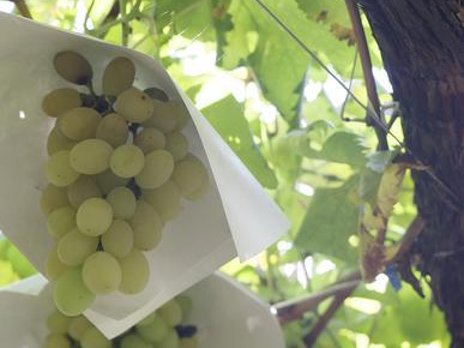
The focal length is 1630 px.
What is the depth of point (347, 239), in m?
1.37
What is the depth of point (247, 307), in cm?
136.6
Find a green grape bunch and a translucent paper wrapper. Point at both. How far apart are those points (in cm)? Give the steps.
Green grape bunch: pixel (110, 179), depth ≈ 114.8 cm
Translucent paper wrapper: pixel (13, 130), depth ≈ 118.0 cm
Difference across the image ≈ 7.8 cm
Depth difference = 118.0 - 114.8 = 3.2 cm
Straight-line distance = √(difference across the image² + depth difference²) = √(7.8² + 3.2²) = 8.4 cm
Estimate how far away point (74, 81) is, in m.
1.14
